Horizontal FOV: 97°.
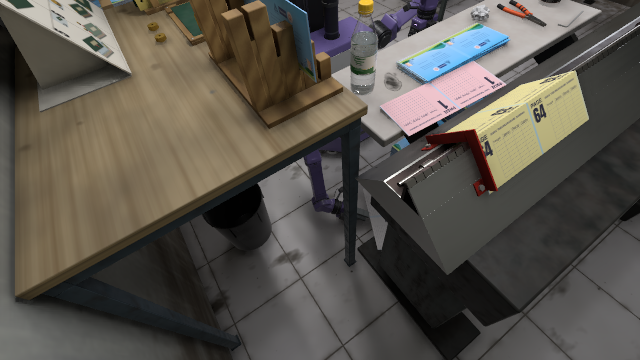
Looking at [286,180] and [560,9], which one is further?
[286,180]

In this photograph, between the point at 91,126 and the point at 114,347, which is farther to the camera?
the point at 91,126

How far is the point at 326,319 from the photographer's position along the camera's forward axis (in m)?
1.090

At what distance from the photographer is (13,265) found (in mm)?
402

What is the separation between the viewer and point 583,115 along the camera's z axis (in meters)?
0.610

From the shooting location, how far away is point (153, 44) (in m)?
0.722

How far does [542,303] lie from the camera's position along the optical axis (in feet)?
3.476

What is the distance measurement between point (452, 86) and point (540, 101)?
0.706 ft

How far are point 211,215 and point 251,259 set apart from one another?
262mm

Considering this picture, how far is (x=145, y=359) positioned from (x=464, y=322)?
38.92 inches

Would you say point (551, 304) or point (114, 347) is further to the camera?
point (551, 304)

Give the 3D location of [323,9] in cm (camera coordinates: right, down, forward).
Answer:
(1.4, -67.0, 112.4)

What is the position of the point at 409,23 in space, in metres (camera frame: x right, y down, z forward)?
(0.713, -1.247, 2.280)

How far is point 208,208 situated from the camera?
1.570 ft

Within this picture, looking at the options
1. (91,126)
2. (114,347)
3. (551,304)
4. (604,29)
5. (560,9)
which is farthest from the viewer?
(551,304)

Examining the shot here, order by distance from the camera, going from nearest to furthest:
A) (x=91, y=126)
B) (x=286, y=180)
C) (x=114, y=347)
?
(x=114, y=347), (x=91, y=126), (x=286, y=180)

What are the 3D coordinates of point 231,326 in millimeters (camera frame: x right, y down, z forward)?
(-342, 565, 1104)

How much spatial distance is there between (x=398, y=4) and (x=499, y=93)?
7.161ft

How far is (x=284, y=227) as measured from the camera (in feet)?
4.362

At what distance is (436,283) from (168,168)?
0.734m

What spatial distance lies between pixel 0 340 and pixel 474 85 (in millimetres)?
968

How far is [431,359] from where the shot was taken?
38.94 inches

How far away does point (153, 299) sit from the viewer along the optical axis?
0.731 meters
